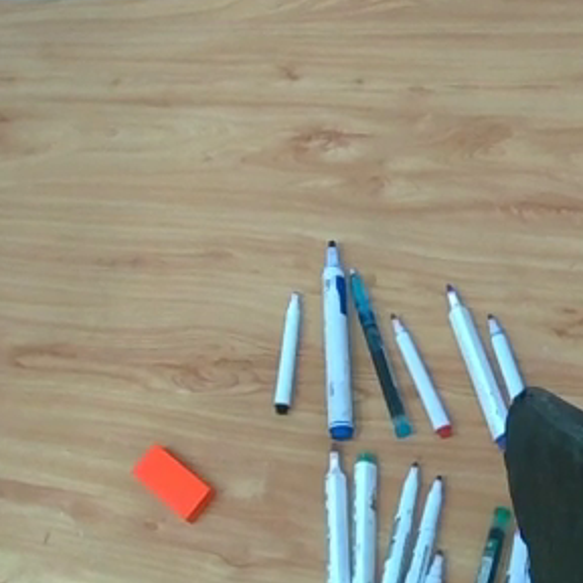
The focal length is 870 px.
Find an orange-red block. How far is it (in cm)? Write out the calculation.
Location: (177, 486)
Endpoints: (144, 458), (204, 509)
Apparent span = sqrt((204 - 144)^2 + (509 - 458)^2) = 79 px
True span: about 5.1 cm
Distance from the camera = focal length * true span / apparent span = 870 * 5.1 / 79 = 56.2 cm
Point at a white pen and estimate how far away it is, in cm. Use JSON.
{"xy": [403, 337], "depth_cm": 54.9}
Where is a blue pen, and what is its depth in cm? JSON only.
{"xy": [339, 367], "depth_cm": 54.2}
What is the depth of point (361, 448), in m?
0.53
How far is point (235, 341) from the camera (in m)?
0.58
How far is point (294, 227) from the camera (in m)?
0.61
